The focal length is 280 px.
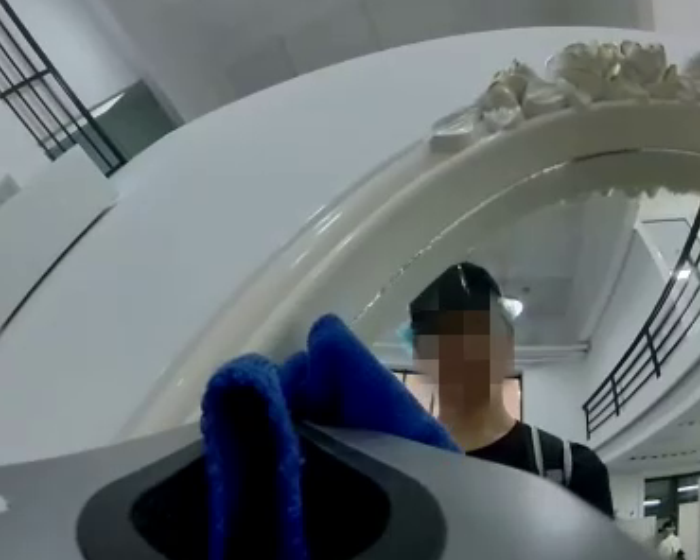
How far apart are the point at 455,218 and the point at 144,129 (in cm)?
429.0

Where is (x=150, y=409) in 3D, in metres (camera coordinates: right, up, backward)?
(-0.081, -0.057, -0.096)

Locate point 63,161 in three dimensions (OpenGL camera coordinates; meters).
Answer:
(-0.941, 0.415, -0.610)

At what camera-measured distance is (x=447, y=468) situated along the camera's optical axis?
7.4 cm

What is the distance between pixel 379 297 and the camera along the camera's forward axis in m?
0.147

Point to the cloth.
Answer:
[254,500]

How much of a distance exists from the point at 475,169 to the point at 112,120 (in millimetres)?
4216

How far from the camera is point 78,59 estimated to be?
1.857 metres

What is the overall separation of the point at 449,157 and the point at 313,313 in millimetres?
114

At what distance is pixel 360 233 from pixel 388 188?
1.39 inches

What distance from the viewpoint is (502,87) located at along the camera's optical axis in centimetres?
16.6

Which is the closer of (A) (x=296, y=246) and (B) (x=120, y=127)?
(A) (x=296, y=246)

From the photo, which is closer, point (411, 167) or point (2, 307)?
point (411, 167)

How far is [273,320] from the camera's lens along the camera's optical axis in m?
0.114

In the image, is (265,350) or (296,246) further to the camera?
(296,246)

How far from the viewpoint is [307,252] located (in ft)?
0.445

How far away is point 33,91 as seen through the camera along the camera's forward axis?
1.474m

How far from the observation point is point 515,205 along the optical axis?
0.181m
